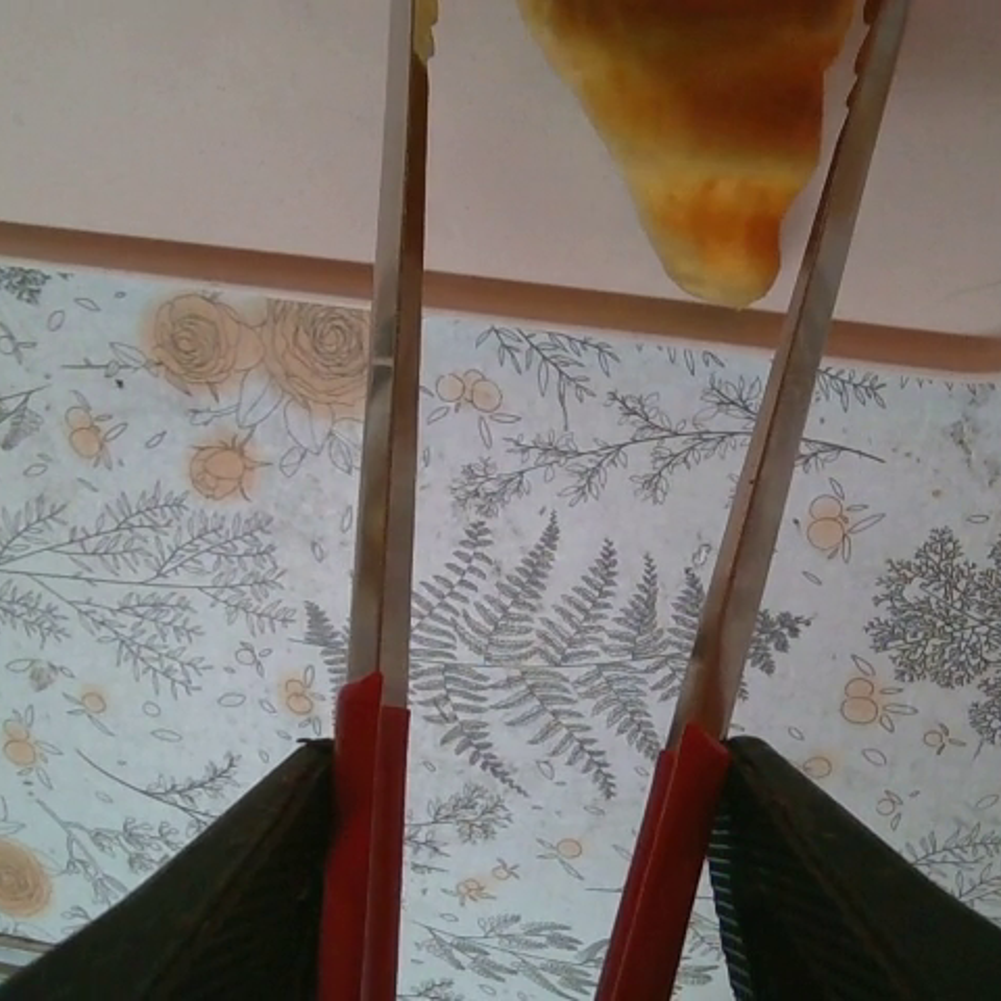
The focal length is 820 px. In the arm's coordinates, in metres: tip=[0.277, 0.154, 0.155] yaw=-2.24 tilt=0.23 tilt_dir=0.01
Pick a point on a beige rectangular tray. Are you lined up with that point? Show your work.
Beige rectangular tray: pixel (192, 140)
Spot straight below the gripper: (597, 473)
Error right in the image: about -0.107 m
Error up in the image: about 0.092 m
Image right, in the arm's axes = (cos(yaw), sin(yaw)) = (cos(-2.24), sin(-2.24)) = (-0.620, -0.784)
Image up, in the arm's axes = (-sin(yaw), cos(yaw)) = (0.784, -0.620)
Move = error right * image right + error up * image up = -0.107 * (-0.620, -0.784) + 0.092 * (0.784, -0.620) = (0.138, 0.027) m
New position = tip + move = (0.277, 0.154) + (0.138, 0.027) = (0.415, 0.181) m
Distance to move = sqrt(0.138^2 + 0.027^2) = 0.141 m
Lined up (within 0.02 m)? 0.141 >= 0.02, so no
